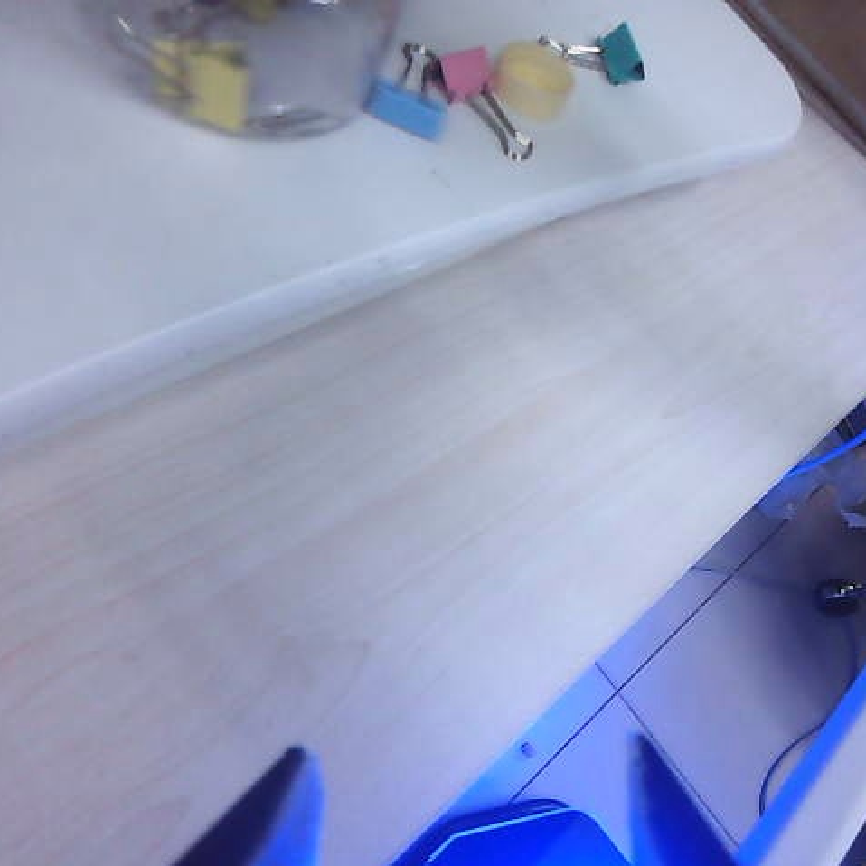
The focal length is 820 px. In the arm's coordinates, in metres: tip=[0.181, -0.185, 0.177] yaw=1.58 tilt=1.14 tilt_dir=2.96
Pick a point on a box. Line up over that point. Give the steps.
Box: at (304, 73)
Where the gripper would land: below the picture
Offset right in the picture ≈ -0.051 m
Offset up in the picture ≈ 0.253 m
Picture right, in the arm's axes = (cos(yaw), sin(yaw)) = (cos(1.58), sin(1.58)) = (-0.009, 1.000)
Picture up, in the arm's axes = (-sin(yaw), cos(yaw)) = (-1.000, -0.009)
Move = offset right × picture right + offset up × picture up = -0.051 × (-0.009, 1.000) + 0.253 × (-1.000, -0.009) = (-0.253, -0.053) m
Goal = tip + move = (0.181, -0.185) + (-0.253, -0.053) = (-0.072, -0.238) m
Distance to move = √((-0.253)² + (-0.053)²) = 0.258 m
Lined up to begin with (within 0.02 m)? 0.258 ≥ 0.02, so no
